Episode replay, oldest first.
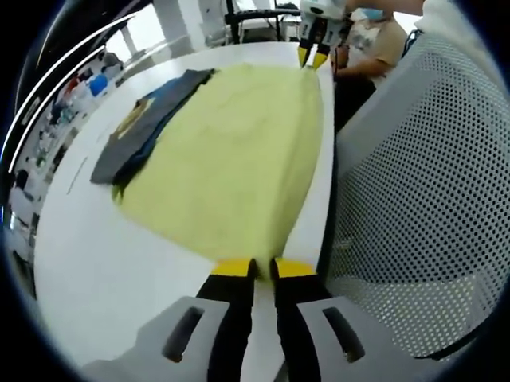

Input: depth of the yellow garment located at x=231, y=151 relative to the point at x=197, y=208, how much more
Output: Approx. 3.0 cm.
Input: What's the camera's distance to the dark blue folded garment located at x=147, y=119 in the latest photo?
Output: Approx. 24.9 cm.
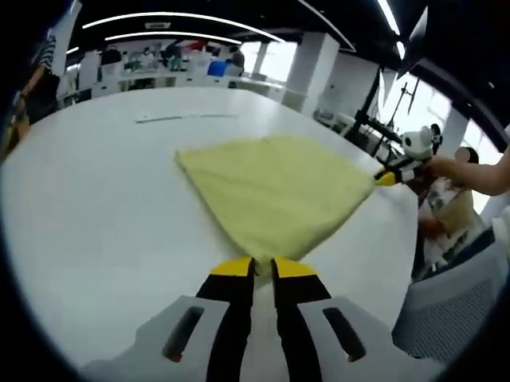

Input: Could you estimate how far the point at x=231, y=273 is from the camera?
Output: Approx. 8.7 cm.
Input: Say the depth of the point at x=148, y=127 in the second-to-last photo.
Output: Approx. 23.0 cm.
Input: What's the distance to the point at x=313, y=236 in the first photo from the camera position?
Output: Approx. 12.7 cm.
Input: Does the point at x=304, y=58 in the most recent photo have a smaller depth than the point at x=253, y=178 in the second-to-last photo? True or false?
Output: False.
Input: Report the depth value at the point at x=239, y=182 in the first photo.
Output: Approx. 15.5 cm.
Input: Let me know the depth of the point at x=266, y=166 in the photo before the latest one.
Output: Approx. 16.1 cm.
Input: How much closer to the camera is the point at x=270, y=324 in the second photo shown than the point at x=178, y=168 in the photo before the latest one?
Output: 7.6 cm.
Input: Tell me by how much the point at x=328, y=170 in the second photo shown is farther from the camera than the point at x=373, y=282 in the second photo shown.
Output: Approx. 18.2 cm.
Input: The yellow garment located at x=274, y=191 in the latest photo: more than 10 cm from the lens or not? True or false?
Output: True.
